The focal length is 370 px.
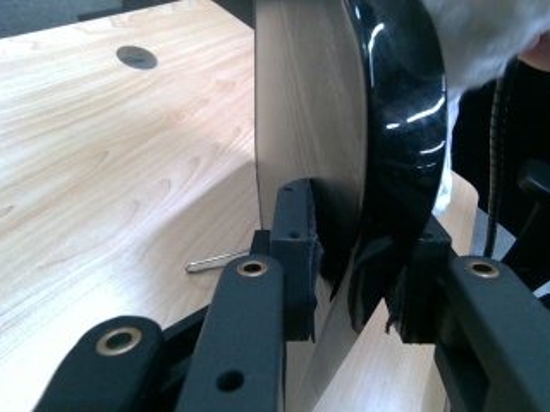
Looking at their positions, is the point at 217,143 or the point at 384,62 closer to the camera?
the point at 384,62

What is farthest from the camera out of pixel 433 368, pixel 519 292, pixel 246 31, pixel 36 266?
pixel 246 31

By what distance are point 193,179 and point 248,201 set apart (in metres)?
0.063

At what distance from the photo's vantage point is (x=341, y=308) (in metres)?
0.093

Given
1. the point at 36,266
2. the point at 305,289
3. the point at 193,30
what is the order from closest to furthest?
the point at 305,289 < the point at 36,266 < the point at 193,30

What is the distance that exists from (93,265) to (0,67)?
0.822 ft

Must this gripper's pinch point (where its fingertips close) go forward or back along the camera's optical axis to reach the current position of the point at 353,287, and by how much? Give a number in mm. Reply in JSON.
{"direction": "back", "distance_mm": 24}

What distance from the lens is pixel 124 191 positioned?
366 mm

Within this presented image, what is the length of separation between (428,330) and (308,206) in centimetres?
4.2

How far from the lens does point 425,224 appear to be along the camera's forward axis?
7.6 centimetres

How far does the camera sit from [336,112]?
86mm

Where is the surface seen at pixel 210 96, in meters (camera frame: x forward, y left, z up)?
(0.501, 0.084, 0.144)

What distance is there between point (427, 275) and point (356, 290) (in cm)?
1.6

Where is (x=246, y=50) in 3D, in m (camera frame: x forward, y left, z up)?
(0.609, 0.045, 0.252)

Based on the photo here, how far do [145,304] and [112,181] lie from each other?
0.130 metres

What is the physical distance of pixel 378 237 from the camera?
78 mm

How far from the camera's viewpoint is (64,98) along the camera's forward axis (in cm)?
41.1

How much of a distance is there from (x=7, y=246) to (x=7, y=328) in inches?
2.60

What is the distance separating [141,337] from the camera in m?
0.062

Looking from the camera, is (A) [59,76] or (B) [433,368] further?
(A) [59,76]

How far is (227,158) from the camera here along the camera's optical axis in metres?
0.442

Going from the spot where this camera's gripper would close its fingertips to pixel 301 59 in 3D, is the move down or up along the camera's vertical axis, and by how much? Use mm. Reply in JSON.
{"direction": "up", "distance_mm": 54}

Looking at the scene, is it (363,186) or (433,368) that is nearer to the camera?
(363,186)

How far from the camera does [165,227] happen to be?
0.357 meters

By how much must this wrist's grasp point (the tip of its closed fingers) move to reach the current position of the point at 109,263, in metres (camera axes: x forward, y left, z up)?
(0.208, 0.155, -0.045)

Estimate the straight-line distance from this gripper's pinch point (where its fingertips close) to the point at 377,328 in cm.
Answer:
30.0

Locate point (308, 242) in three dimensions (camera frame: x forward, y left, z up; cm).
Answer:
(8.3, -0.8, -0.8)
